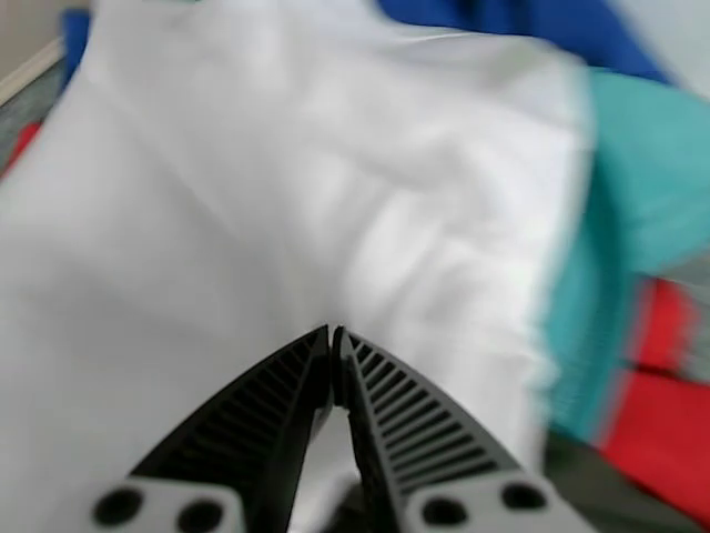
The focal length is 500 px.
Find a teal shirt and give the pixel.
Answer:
(632,222)

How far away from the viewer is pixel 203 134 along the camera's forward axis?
17.9cm

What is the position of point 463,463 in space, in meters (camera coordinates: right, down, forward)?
(0.017, 0.029, 0.073)

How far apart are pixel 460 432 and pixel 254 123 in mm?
131

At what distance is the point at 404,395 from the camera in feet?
0.290

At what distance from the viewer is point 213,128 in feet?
0.585

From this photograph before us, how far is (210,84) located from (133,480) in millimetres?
147

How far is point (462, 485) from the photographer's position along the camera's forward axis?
0.216 ft

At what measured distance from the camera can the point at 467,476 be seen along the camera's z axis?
0.071 metres

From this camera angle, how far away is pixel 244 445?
0.256 ft

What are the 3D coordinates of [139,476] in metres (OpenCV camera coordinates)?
(-0.029, 0.030, 0.070)

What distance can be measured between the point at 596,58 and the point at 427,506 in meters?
0.219

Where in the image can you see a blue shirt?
(533, 22)

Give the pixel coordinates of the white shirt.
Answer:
(279, 167)

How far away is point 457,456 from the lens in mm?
75

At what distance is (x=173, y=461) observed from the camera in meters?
0.074
